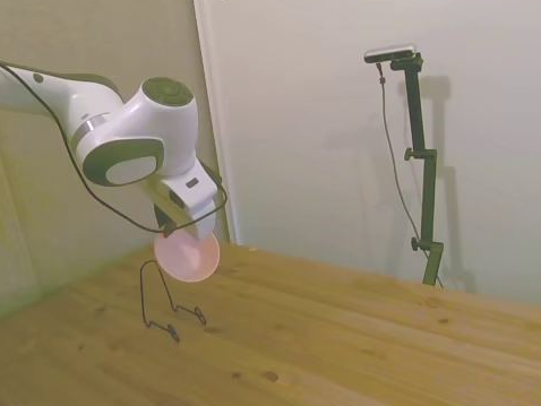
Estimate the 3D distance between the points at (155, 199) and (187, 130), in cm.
20.3
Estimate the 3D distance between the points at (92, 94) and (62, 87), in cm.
3.9
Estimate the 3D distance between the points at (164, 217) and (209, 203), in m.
0.134
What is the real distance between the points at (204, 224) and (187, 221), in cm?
3.4
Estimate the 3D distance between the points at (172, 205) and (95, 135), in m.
0.206
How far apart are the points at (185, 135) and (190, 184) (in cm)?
9.7
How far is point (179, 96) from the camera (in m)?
0.601
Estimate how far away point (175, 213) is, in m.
0.751
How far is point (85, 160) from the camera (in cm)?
57.9
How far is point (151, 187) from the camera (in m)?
0.706
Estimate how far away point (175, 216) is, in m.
0.758
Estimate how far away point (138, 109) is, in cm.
58.7
